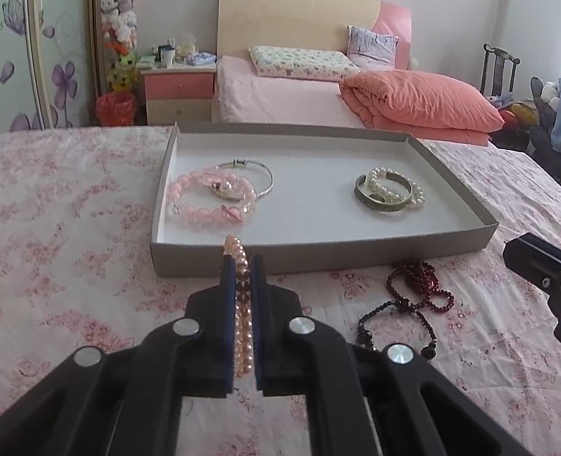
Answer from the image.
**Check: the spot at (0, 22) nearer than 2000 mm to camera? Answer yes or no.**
yes

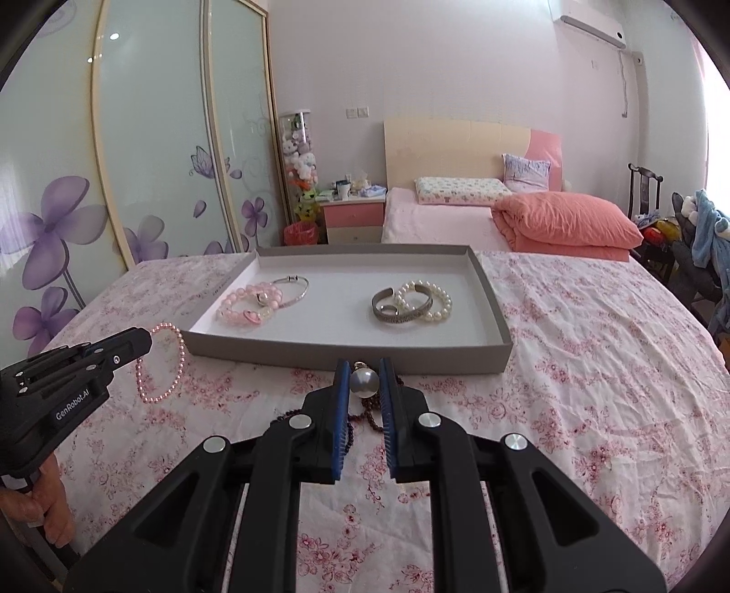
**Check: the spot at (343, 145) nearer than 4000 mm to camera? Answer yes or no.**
yes

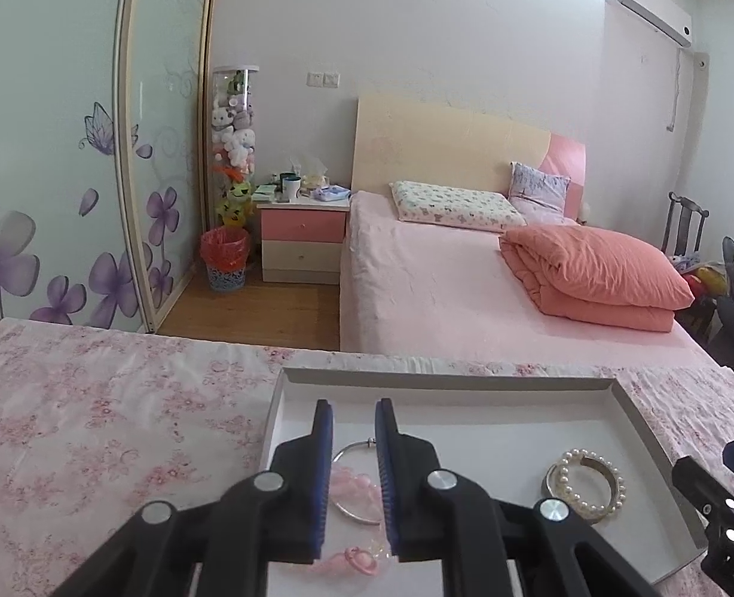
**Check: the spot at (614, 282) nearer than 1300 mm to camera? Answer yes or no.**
yes

